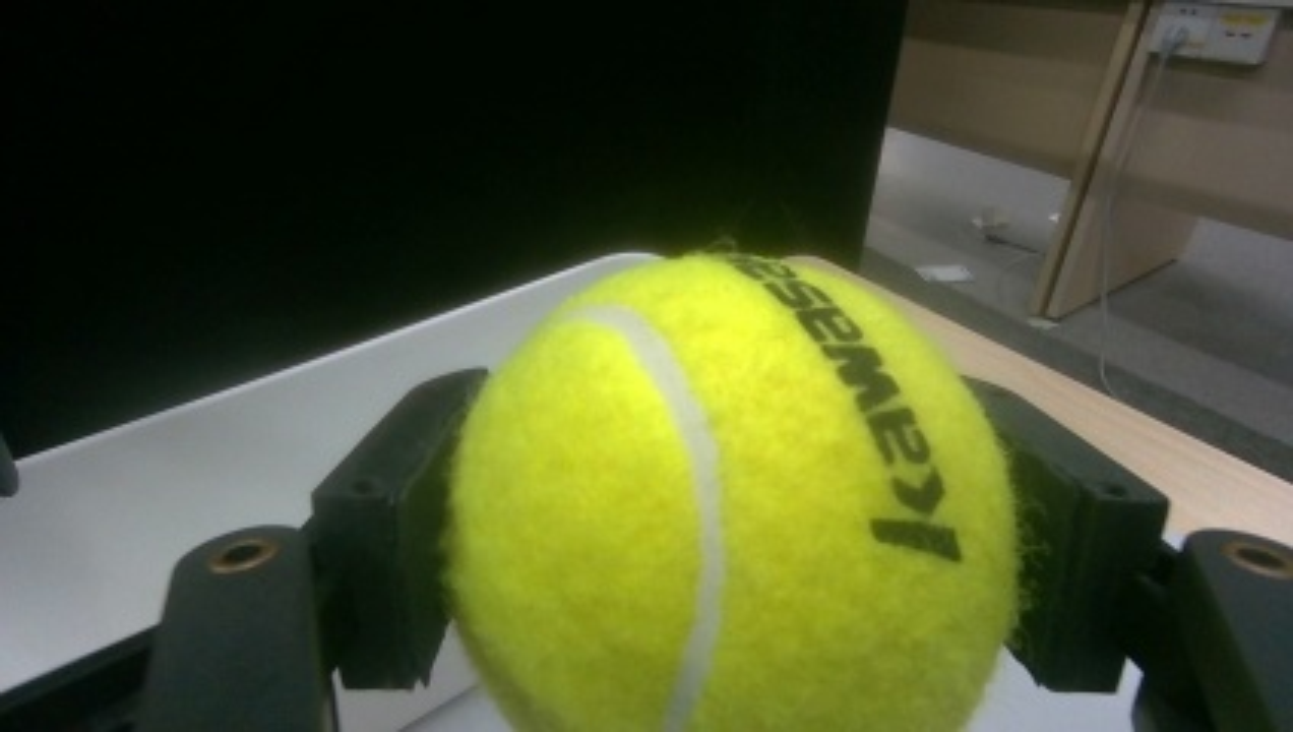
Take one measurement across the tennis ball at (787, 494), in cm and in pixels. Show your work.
True size: about 5.8 cm
Edges: (452, 494), (1010, 494)
Size in the image = 1010 - 452 = 558 px
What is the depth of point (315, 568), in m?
0.07
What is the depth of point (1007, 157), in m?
1.57
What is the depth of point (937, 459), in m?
0.06
